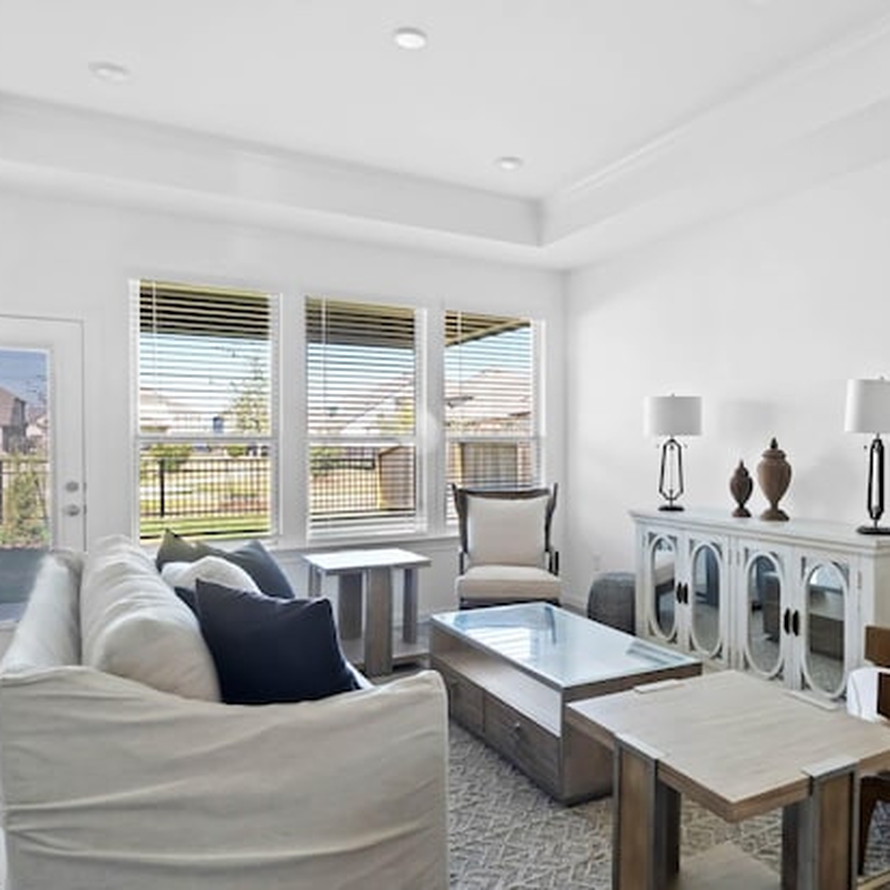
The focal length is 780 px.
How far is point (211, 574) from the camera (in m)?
2.50
